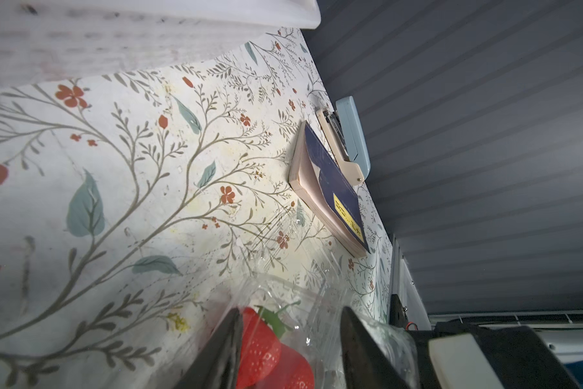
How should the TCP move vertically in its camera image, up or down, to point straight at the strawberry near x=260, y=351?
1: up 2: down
2

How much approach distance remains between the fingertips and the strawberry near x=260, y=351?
0.007 metres.

